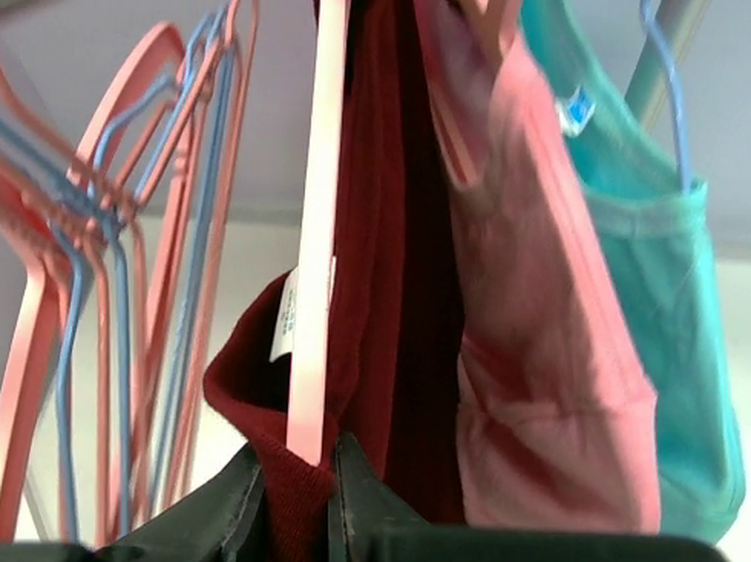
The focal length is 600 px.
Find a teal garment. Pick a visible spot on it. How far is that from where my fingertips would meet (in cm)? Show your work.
Where the fingertips would meet: pixel (301, 440), depth ≈ 14.9 cm
Teal garment: pixel (652, 225), depth ≈ 24.8 cm
Forward = object depth - fingertip depth = 24.8 - 14.9 = 9.9 cm
Right of the fingertips ≈ 14.3 cm
Down from the fingertips ≈ -7.8 cm
Straight-line distance = sqrt(forward^2 + right^2 + down^2) = sqrt(9.9^2 + 14.3^2 + (-7.8)^2) = 19.1 cm
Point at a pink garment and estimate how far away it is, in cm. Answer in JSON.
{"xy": [555, 423], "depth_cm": 25.1}
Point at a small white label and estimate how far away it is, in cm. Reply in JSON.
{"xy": [577, 111], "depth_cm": 30.1}
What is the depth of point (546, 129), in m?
0.223
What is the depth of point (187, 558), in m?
0.070
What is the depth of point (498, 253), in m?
0.271
